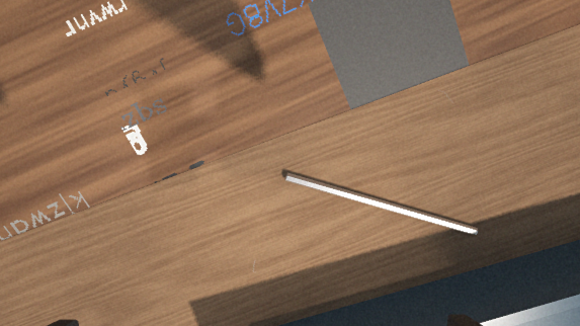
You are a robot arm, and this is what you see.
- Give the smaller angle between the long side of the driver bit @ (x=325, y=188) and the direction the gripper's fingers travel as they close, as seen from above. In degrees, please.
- approximately 19°
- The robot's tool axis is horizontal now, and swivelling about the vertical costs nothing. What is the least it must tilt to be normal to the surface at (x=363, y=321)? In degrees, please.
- approximately 0°
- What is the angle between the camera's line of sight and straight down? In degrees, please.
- approximately 16°
